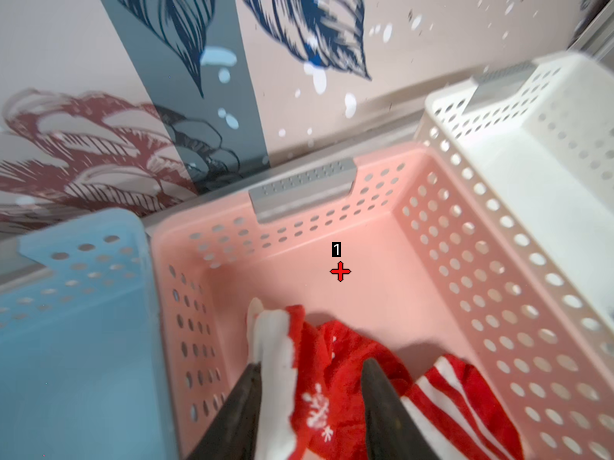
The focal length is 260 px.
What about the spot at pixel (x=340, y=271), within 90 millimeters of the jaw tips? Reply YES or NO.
NO

